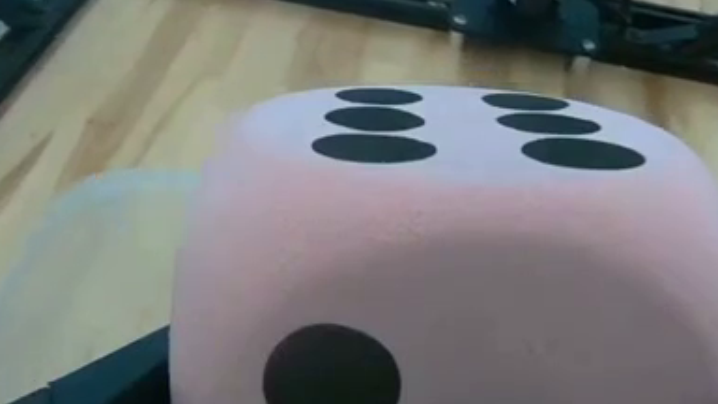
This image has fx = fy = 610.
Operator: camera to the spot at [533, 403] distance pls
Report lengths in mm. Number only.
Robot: 69
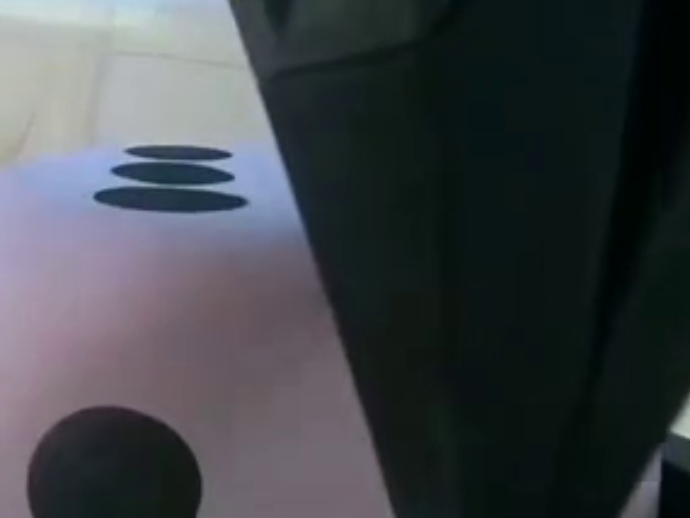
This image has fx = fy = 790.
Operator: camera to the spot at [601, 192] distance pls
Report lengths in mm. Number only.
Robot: 42
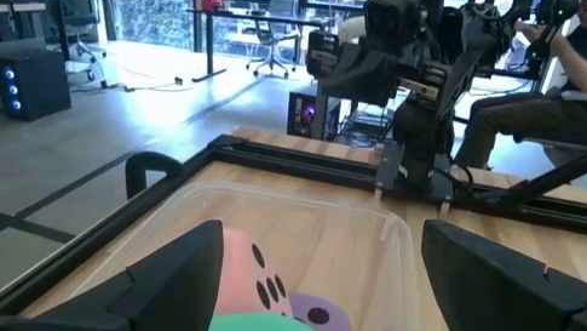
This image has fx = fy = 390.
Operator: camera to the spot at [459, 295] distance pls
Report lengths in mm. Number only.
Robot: 88
